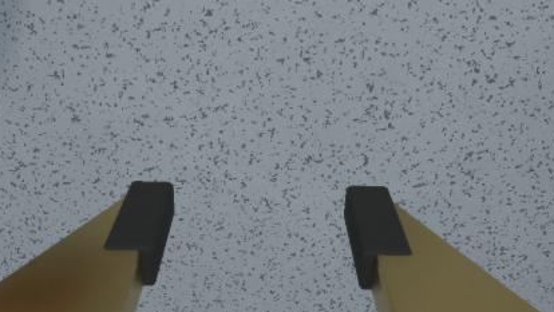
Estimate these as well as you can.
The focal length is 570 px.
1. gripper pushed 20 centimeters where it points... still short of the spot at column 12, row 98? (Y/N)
N
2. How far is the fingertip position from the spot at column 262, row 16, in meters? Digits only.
0.104
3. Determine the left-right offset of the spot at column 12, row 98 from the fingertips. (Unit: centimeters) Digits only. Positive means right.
-9.7
